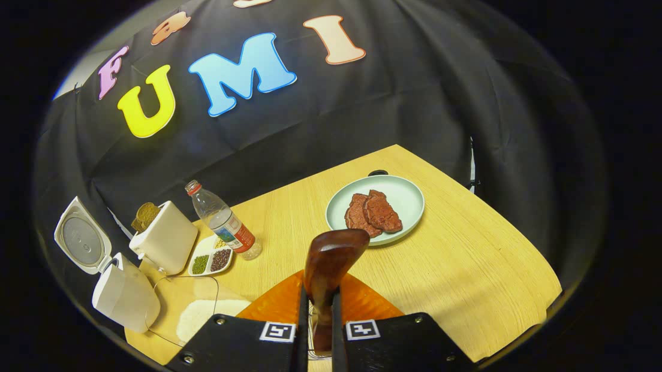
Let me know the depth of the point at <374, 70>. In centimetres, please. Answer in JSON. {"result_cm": 57.0}
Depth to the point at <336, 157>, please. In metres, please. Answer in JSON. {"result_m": 0.729}
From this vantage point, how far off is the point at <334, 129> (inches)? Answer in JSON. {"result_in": 26.5}
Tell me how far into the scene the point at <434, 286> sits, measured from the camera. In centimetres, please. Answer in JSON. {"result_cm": 20.2}
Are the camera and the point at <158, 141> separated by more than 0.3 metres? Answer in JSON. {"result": true}
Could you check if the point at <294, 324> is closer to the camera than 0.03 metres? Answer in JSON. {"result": false}
